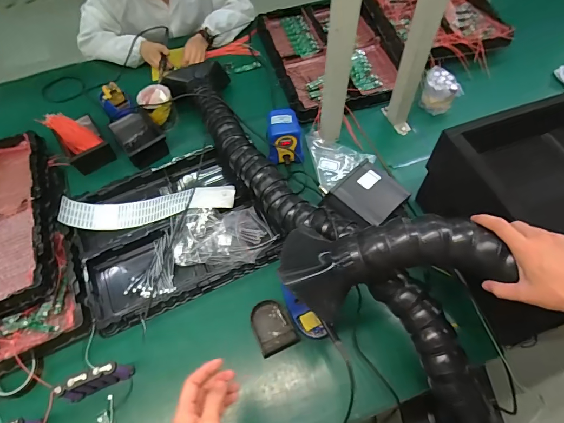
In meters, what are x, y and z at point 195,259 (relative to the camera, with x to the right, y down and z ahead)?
(-0.198, 0.110, 0.826)

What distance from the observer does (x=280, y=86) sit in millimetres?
1125

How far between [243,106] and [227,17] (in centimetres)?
36.9

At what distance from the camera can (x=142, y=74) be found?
4.020ft

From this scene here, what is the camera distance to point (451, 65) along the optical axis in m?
1.186

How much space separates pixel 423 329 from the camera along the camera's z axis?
63.4cm

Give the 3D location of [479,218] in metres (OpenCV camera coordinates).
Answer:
(0.280, 0.010, 0.513)

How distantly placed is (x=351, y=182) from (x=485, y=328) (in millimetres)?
419

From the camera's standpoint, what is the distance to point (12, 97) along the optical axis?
1.174 meters

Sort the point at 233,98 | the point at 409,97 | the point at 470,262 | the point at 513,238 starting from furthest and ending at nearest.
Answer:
the point at 233,98 > the point at 409,97 > the point at 470,262 > the point at 513,238

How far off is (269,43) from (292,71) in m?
0.157

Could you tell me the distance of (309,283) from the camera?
493 millimetres

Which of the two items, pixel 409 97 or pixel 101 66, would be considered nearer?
pixel 409 97

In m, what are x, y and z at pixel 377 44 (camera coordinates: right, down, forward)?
(0.327, -0.571, 1.240)

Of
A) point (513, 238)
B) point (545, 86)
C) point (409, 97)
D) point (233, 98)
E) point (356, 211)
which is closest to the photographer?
point (513, 238)

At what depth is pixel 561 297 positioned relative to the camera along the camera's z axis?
1.380 ft

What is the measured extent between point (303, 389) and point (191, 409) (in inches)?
13.21

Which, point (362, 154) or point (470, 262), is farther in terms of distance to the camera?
point (362, 154)

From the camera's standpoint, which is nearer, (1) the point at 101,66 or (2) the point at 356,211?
(2) the point at 356,211

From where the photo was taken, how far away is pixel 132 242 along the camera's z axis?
2.779ft

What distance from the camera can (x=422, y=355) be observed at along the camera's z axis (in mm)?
639

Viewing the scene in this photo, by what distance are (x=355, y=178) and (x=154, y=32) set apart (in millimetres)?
844

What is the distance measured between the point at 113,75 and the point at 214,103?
44.3cm
